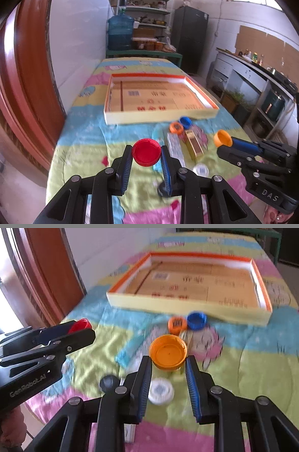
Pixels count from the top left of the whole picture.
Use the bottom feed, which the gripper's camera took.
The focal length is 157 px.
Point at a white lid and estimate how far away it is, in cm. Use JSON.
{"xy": [160, 390], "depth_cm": 16.2}
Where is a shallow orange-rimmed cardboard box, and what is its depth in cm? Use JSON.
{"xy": [191, 284], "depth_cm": 32.6}
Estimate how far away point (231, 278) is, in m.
0.33
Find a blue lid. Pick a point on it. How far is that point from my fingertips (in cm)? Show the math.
Where the fingertips would meet: at (170, 362), depth ≈ 12.9 cm
Blue lid: at (196, 320), depth ≈ 24.6 cm
Ahead = object depth - fingertip depth = 24.6 - 12.9 = 11.7 cm
Right of the fingertips ≈ 4.2 cm
Down from the fingertips ≈ -3.5 cm
Straight-line distance = √(ahead² + right² + down²) = √(11.7² + 4.2² + (-3.5)²) = 12.9 cm
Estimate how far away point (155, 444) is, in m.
0.12
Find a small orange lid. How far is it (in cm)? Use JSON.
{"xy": [177, 324], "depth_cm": 23.6}
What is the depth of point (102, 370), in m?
0.20
